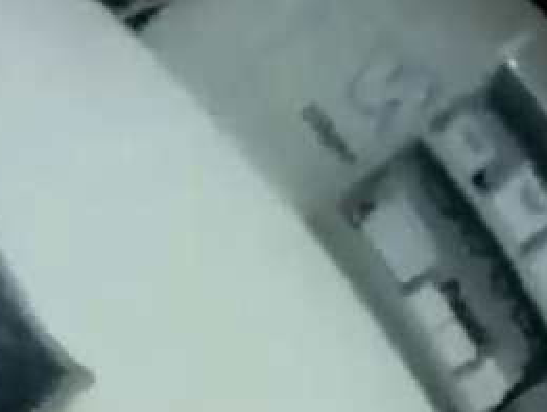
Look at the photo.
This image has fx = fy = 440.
is the spot at (x=333, y=34) further away than 4 m from cam
Answer yes or no.
no
How far off is the spot at (x=220, y=21) from the spot at (x=479, y=323) (metres)? A rough figure will do. Number only.
2.6
The spot at (x=333, y=34) is how far from the spot at (x=541, y=375) (metres)? A rough figure will do. Number only.
2.6
How much more remote from the camera is the spot at (x=479, y=323) than the spot at (x=86, y=55) (metres)? A rough figure will do. Number only.
2.0
